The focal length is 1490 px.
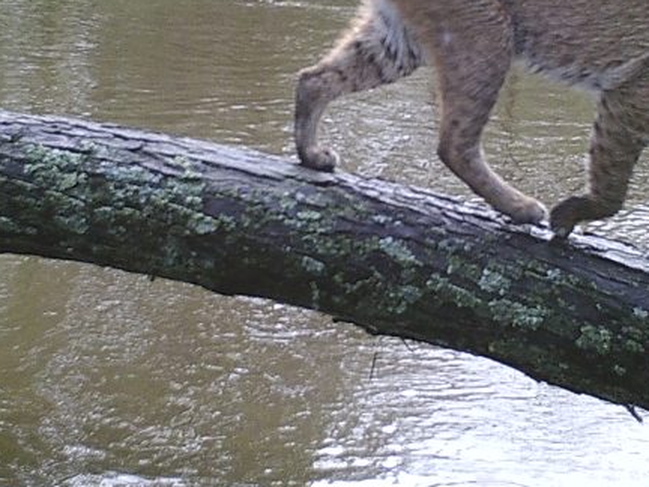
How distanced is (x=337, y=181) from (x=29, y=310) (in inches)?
59.1

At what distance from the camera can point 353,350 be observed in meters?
5.19

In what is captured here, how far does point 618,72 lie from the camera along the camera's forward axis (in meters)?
4.68

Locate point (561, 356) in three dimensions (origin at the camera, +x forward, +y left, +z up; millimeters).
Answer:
(4181, -659, -314)

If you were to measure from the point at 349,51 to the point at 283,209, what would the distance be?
2.89ft

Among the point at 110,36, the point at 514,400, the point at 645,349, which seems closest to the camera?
the point at 645,349

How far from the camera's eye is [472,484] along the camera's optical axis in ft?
14.6

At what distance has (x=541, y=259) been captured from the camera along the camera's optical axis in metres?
4.26

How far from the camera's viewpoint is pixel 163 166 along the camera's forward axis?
4299 mm

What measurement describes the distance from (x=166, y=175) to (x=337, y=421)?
3.29 ft

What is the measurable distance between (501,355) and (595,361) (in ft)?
0.87

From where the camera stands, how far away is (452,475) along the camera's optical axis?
4471 mm

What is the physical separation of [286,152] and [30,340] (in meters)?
2.05

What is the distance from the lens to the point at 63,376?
15.9ft

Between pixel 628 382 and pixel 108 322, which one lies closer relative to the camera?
pixel 628 382

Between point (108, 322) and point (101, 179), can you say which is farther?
point (108, 322)

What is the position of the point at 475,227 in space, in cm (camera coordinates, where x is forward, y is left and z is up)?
(434, -44, 5)

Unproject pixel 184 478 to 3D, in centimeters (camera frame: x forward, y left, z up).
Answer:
(435, 41, -68)

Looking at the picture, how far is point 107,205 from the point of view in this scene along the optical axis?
424 cm

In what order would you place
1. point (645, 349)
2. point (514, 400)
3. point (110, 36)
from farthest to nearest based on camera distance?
1. point (110, 36)
2. point (514, 400)
3. point (645, 349)

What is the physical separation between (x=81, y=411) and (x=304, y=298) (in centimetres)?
89

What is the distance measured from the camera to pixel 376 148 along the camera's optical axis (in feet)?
23.5
